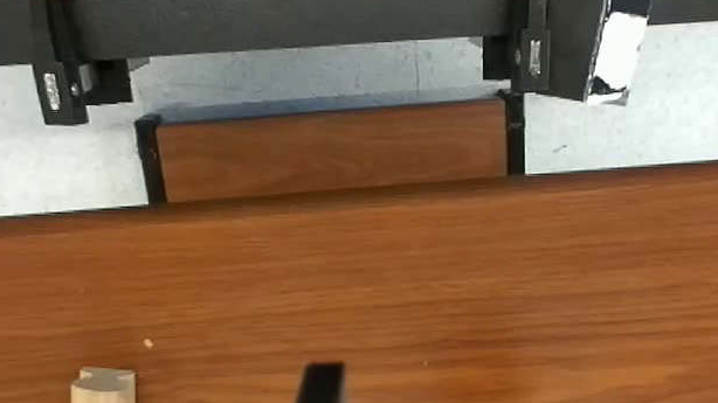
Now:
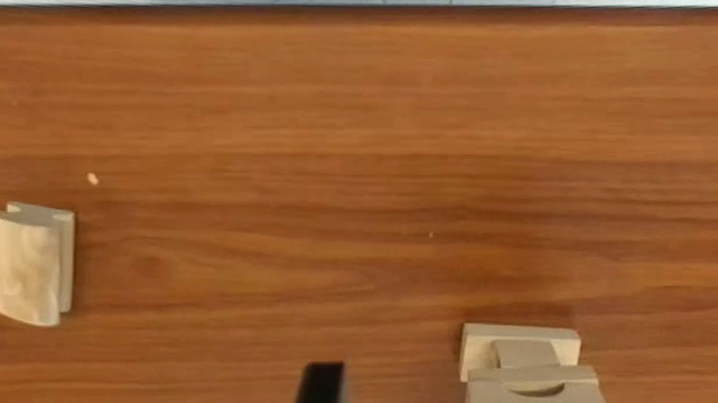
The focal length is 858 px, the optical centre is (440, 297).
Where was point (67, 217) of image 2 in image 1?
[129, 376]
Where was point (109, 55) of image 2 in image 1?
[157, 249]
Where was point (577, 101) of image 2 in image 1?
[535, 251]
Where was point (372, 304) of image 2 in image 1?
out of view
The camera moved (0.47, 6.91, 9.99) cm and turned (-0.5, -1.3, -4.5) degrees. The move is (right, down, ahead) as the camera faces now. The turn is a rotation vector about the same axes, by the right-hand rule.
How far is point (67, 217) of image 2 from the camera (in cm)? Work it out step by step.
Same point in image 1: (129, 376)
Lens distortion: small
With the camera's turn undone = (129, 376) rotated by (0.5, 1.3, 4.5) degrees = (146, 344)
Parallax in y = 344 - 217 = 127 px
Pixels from centre = 344 - 297 = 47 px
Depth = (focal length × move down - pixels from centre × move ahead) / parallax = (858 × 6.91 - 47 × 9.99) / 127 = (5928.78 - 469.53) / 127 = 5459.25 / 127 = 43.0 cm
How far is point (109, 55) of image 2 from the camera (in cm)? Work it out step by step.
Same point in image 1: (157, 249)
Lens distortion: small
With the camera's turn undone = (157, 249) rotated by (0.5, 1.3, 4.5) degrees = (183, 221)
Parallax in y = 221 - 55 = 166 px
Pixels from centre = 221 - 297 = -76 px
Depth = (focal length × move down - pixels from centre × move ahead) / parallax = (858 × 6.91 - (-76) × 9.99) / 166 = (5928.78 - (-759.24)) / 166 = 6688.02 / 166 = 40.3 cm
